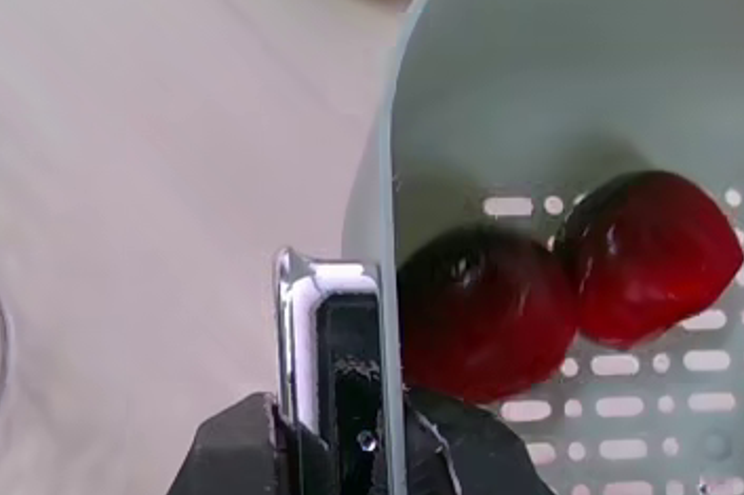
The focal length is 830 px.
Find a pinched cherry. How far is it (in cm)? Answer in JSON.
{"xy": [648, 249], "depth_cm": 12.4}
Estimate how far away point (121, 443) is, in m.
0.27
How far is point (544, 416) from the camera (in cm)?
13.7
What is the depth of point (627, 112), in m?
0.13
